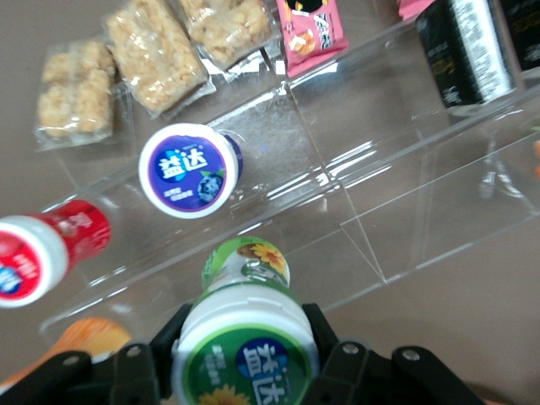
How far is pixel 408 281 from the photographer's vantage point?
1.236ft

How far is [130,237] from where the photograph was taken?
0.368 meters

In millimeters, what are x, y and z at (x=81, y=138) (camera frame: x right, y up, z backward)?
(-176, 59, -295)

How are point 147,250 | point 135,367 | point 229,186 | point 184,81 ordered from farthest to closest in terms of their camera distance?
point 147,250, point 184,81, point 229,186, point 135,367

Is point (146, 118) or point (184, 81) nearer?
point (184, 81)

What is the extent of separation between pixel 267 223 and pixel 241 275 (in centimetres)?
22.1

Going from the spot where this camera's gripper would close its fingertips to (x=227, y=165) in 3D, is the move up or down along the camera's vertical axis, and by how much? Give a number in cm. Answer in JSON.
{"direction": "up", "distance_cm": 7.4}

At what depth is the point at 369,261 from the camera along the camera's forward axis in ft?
1.216

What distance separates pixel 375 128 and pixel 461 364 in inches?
12.15

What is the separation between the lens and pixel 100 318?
0.720 ft

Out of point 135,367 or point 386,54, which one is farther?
point 386,54

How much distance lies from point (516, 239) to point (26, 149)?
0.558 metres

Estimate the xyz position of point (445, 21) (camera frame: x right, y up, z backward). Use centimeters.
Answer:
(10.9, 11.5, -20.3)

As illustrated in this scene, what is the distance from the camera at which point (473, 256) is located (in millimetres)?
371

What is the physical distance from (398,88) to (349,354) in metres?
0.309

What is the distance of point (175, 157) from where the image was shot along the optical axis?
0.183 metres

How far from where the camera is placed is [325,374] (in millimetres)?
88

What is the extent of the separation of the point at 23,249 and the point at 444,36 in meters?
0.295

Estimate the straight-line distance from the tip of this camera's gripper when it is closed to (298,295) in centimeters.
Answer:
23.5

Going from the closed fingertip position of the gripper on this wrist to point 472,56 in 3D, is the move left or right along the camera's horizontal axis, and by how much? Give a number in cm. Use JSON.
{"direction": "right", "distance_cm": 13.3}

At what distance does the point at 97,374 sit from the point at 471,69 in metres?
0.249

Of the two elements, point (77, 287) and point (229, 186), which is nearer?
point (229, 186)

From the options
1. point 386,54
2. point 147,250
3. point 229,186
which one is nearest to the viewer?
point 229,186

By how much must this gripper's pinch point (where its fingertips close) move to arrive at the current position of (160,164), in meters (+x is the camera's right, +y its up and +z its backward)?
(-0.054, 0.075, -0.029)

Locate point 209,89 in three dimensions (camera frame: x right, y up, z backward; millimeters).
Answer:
(-66, 118, -335)

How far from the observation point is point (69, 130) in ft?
0.958

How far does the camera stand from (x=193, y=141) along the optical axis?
0.182 meters
